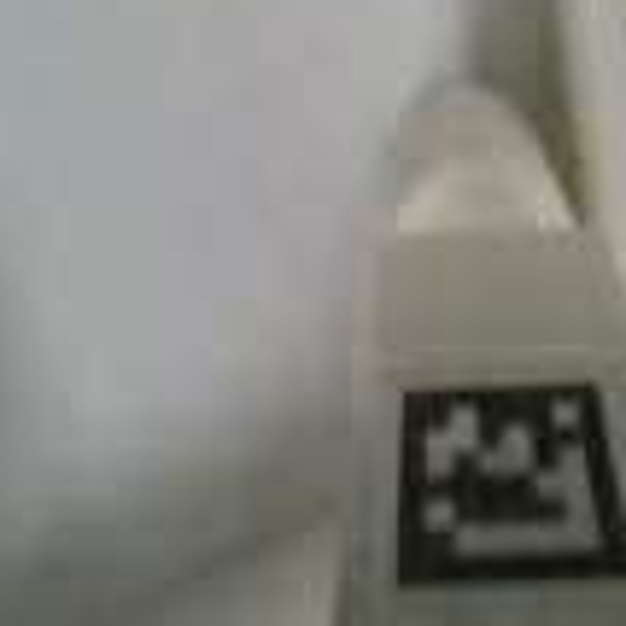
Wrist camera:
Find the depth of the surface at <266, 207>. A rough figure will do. 152 mm
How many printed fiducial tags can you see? I can see one printed tag.
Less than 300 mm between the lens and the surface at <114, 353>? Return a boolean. true
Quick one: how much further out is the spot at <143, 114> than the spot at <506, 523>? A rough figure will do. 75 mm
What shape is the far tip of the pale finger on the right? Rounded, like an arch
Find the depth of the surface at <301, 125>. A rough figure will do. 149 mm
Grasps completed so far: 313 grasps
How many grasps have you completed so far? I have completed 313 grasps so far.
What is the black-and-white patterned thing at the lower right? It is a square fiducial marker, the kind used for visual tracking.
